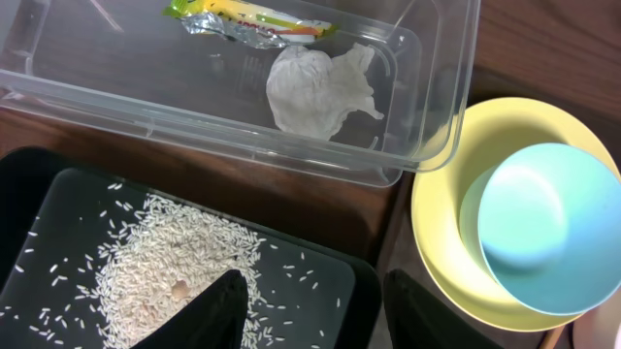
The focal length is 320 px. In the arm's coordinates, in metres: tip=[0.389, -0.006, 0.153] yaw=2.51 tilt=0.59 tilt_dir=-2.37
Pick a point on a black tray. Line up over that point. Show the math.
Black tray: at (49, 184)
Spot straight below the gripper: (289, 242)
Offset right in the image ≈ -0.186 m
Offset up in the image ≈ 0.041 m
Image right, in the arm's axes = (cos(yaw), sin(yaw)) = (cos(2.51), sin(2.51)) = (-0.807, 0.590)
Image up, in the arm's axes = (-sin(yaw), cos(yaw)) = (-0.590, -0.807)
Move = offset right * image right + offset up * image up = -0.186 * (-0.807, 0.590) + 0.041 * (-0.590, -0.807) = (0.126, -0.143) m
Target = tip + move = (0.389, -0.006) + (0.126, -0.143) = (0.515, -0.149) m
Distance to move = sqrt(0.126^2 + (-0.143)^2) = 0.191 m
Lined up to begin with (within 0.02 m)? 0.191 >= 0.02, so no
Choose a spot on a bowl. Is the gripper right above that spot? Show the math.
Bowl: at (539, 217)
Spot straight below the gripper: (289, 242)
Offset right in the image ≈ 0.215 m
Offset up in the image ≈ 0.021 m
Image right, in the arm's axes = (cos(yaw), sin(yaw)) = (cos(2.51), sin(2.51)) = (-0.807, 0.590)
Image up, in the arm's axes = (-sin(yaw), cos(yaw)) = (-0.590, -0.807)
Move = offset right * image right + offset up * image up = 0.215 * (-0.807, 0.590) + 0.021 * (-0.590, -0.807) = (-0.186, 0.110) m
Target = tip + move = (0.389, -0.006) + (-0.186, 0.110) = (0.203, 0.104) m
Distance to move = sqrt((-0.186)^2 + 0.110^2) = 0.216 m
Lined up (within 0.02 m)? 0.216 >= 0.02, so no
